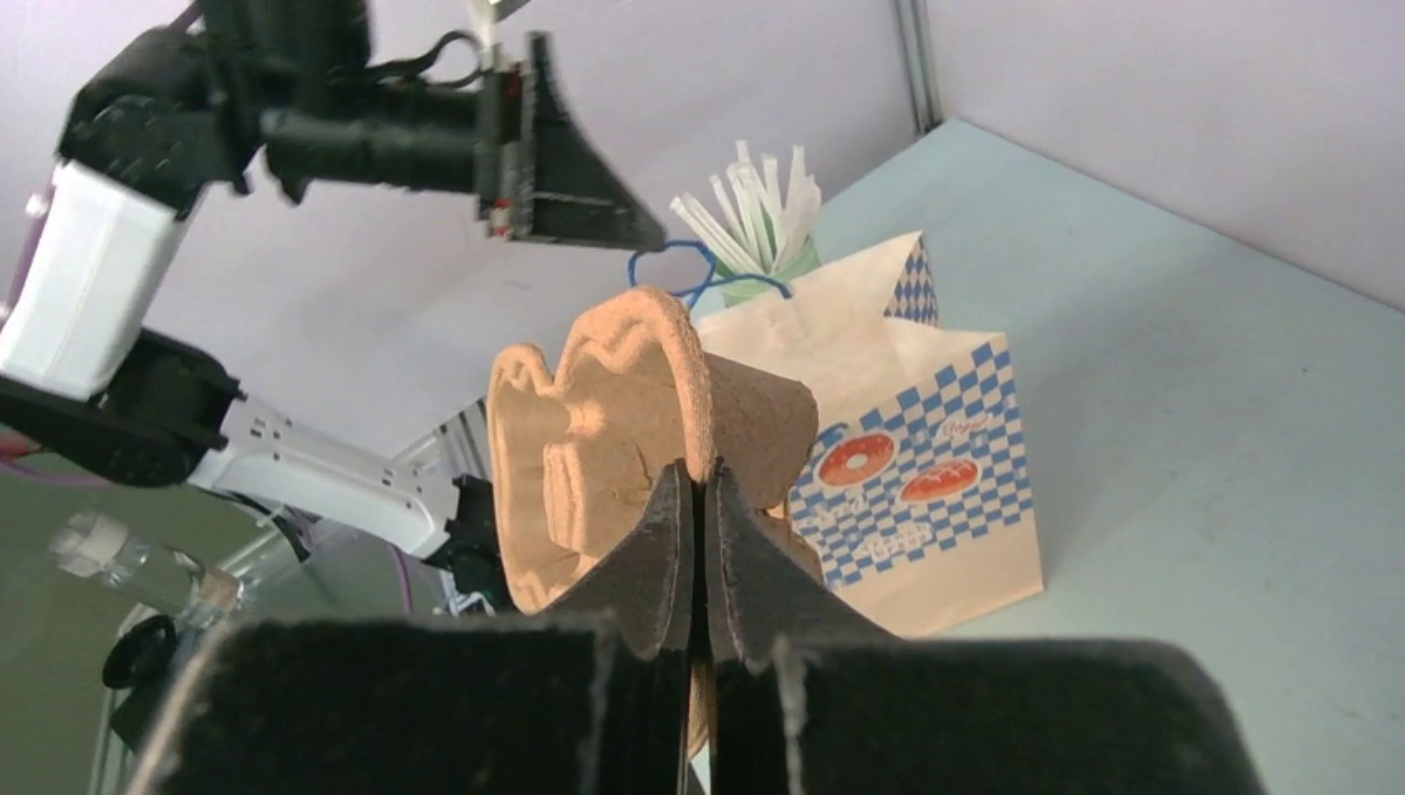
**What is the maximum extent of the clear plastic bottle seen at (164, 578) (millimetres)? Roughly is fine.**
201 millimetres.

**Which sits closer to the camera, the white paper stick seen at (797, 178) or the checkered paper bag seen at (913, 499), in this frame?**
The checkered paper bag is nearer the lens.

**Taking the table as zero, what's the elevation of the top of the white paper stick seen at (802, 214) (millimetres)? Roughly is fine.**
It reaches 206 millimetres.

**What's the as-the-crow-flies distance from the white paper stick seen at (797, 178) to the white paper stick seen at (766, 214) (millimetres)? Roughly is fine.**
I get 66 millimetres.

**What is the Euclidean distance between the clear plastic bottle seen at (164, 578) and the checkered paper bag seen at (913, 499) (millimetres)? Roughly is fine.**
About 856 millimetres.

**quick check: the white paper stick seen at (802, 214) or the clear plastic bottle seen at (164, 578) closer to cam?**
The nearer one is the white paper stick.

